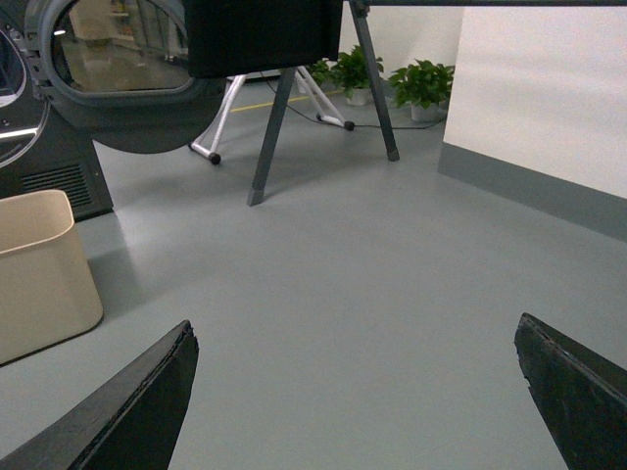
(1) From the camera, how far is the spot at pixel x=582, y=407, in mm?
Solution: 77 mm
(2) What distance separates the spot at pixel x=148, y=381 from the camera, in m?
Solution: 0.076 m
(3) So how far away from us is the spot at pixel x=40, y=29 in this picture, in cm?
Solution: 98.8 cm
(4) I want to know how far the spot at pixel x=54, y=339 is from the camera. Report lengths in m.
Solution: 0.816 m
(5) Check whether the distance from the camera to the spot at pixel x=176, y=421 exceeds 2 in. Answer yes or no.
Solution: Yes
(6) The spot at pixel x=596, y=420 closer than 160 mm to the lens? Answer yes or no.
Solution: Yes
